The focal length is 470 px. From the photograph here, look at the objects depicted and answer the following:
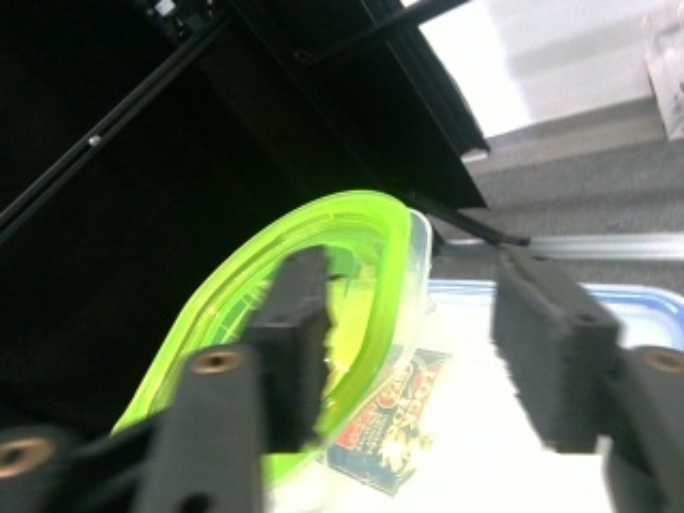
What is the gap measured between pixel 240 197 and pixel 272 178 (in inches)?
4.45

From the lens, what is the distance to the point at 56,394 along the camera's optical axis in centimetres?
112.0

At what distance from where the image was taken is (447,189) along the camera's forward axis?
1.493 metres

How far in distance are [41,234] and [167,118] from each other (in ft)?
1.306

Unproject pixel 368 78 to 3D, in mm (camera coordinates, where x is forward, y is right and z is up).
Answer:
(1301, 77, 502)

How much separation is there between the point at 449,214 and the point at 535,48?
2.017ft

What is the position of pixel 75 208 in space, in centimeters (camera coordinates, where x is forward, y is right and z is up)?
(109.2, -60.2, 10.9)

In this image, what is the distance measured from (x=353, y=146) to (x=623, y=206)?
32.35 inches

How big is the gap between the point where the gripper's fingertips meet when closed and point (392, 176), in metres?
1.488

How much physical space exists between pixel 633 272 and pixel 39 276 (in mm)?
1415

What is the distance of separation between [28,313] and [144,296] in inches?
9.42

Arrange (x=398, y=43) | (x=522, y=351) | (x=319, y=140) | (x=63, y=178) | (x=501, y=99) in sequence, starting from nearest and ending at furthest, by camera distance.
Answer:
(x=522, y=351)
(x=63, y=178)
(x=398, y=43)
(x=319, y=140)
(x=501, y=99)

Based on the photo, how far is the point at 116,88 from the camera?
1.171 m

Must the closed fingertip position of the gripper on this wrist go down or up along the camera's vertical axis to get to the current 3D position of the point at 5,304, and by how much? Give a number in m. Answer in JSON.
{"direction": "down", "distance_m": 0.096}

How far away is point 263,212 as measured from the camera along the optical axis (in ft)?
4.552

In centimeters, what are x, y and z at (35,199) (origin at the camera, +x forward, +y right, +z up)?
(103.1, -65.2, 12.1)

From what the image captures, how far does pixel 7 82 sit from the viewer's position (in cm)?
103.9

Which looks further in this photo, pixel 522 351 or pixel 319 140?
pixel 319 140

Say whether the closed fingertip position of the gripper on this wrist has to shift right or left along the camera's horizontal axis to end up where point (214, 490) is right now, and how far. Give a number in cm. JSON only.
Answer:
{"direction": "left", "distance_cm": 3.0}

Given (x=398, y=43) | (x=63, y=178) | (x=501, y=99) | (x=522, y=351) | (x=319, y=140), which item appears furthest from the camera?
(x=501, y=99)

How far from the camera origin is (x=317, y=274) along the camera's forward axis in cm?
9.5

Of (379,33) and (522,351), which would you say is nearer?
(522,351)

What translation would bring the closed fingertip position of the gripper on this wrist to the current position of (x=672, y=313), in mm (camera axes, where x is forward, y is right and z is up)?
(17, 80, -10)

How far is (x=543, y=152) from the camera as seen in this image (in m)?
1.645

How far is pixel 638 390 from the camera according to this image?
61 millimetres

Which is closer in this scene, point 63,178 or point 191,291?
point 63,178

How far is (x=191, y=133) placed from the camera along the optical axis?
1242 mm
